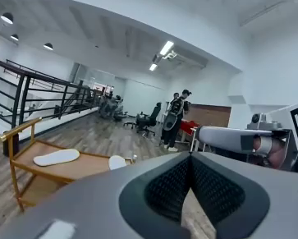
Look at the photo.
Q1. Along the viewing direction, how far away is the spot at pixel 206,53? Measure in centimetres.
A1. 168

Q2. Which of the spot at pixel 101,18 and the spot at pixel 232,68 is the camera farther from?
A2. spot at pixel 101,18

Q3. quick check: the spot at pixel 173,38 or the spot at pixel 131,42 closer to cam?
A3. spot at pixel 173,38

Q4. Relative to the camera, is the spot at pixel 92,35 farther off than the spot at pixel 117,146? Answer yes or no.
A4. Yes.

